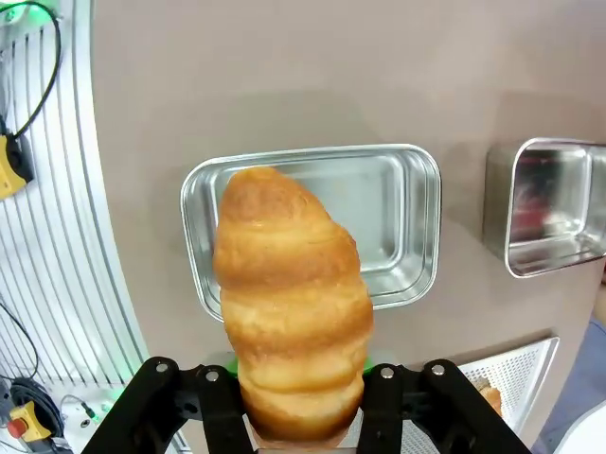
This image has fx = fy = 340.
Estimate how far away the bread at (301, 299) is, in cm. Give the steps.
Physical size ≈ 4.3 cm
Edge pixels: (224, 320), (364, 284)
Size in the image = √((364 - 224)² + (320 - 284)²) = 145 px
Depth = focal length × physical size / size in the image = 340 × 4.3 / 145 = 10.1 cm
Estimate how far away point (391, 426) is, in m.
0.082
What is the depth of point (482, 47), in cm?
25.6
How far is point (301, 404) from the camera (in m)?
0.094
